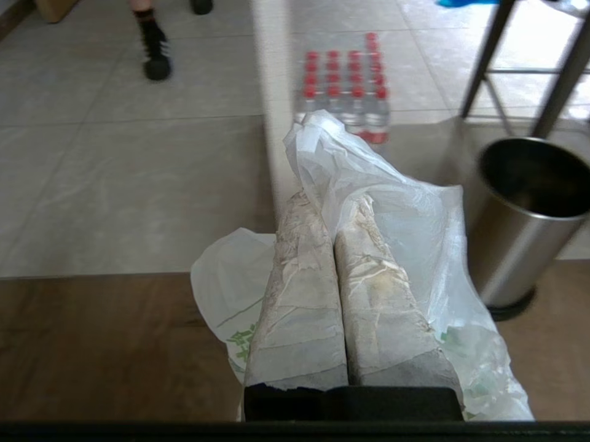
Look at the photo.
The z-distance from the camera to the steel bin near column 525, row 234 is 24.7 inches.
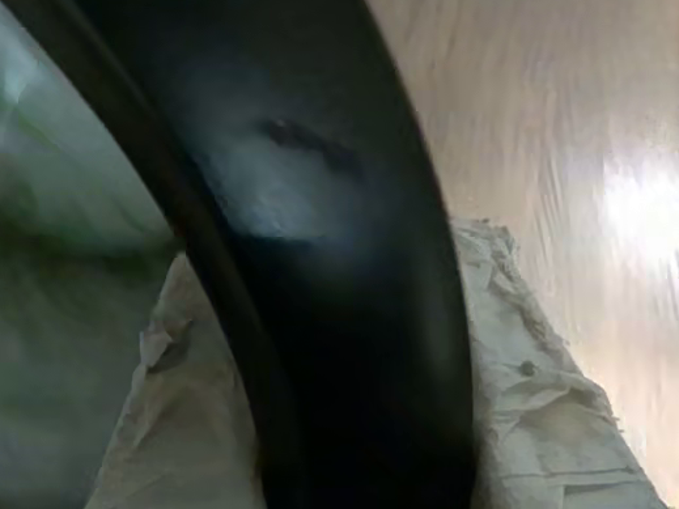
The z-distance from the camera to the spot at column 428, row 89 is 25.9 inches.
